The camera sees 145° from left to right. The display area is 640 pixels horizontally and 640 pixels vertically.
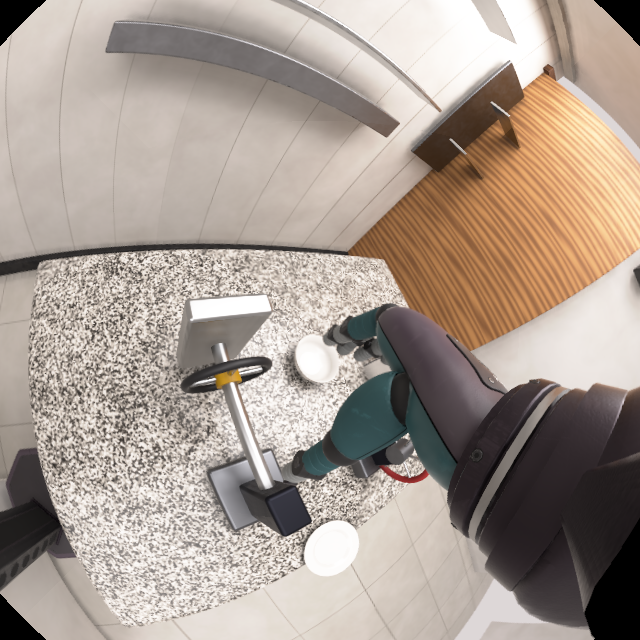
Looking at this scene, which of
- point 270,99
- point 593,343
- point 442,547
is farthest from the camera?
point 442,547

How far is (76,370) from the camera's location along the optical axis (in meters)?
0.356

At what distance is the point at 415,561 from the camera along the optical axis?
1362 millimetres

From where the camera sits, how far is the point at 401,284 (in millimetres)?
2087

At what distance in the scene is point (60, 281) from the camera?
38.8cm

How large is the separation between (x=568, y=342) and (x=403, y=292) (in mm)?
1438

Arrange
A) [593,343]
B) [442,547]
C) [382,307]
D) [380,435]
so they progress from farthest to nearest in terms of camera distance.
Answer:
[442,547]
[593,343]
[382,307]
[380,435]

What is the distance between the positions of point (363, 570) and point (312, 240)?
2685 mm

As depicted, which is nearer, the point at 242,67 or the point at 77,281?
the point at 77,281

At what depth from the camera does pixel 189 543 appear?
1.072 feet

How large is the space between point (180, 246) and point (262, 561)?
173.2 cm

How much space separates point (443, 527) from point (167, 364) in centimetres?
273.9

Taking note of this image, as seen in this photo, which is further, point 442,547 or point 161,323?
point 442,547

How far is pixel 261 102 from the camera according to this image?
2.778 feet

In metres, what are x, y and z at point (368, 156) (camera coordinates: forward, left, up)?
(1.400, -0.317, 1.069)

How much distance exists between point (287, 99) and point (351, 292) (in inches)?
38.63

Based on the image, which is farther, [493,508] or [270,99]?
[270,99]

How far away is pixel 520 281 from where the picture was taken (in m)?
1.316

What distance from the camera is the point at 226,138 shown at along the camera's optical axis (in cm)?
96.5

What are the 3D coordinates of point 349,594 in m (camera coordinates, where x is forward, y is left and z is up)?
(1.008, -0.206, -1.913)

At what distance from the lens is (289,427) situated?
0.587m

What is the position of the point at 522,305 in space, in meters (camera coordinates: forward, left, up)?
(1.324, -1.361, 0.097)

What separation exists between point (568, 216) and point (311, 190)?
1757 mm
